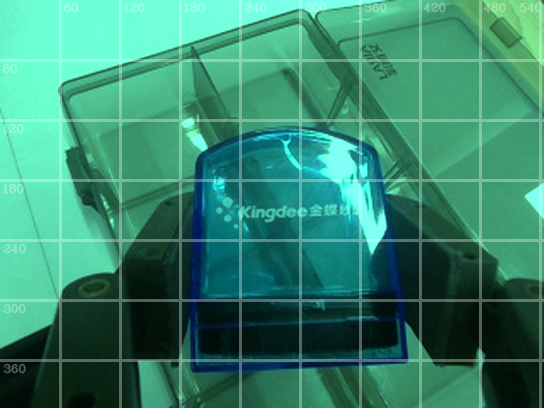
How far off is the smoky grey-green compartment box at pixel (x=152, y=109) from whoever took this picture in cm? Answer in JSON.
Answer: {"value_cm": 20.7}
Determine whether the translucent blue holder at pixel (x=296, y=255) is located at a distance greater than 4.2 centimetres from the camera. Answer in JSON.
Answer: {"value": true}
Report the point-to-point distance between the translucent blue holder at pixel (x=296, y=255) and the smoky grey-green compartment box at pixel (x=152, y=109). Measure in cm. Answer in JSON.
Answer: {"value_cm": 16.1}
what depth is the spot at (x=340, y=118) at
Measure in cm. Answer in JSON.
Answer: {"value_cm": 20.9}
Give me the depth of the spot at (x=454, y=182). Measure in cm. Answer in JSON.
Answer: {"value_cm": 21.3}
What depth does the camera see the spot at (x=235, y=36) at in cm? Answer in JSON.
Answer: {"value_cm": 18.6}
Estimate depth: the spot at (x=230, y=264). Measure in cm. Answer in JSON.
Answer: {"value_cm": 7.8}
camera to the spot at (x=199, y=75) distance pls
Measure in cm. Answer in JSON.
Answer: {"value_cm": 18.1}
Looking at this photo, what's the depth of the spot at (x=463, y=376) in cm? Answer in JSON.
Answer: {"value_cm": 17.5}
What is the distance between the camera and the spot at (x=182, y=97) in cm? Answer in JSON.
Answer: {"value_cm": 20.8}
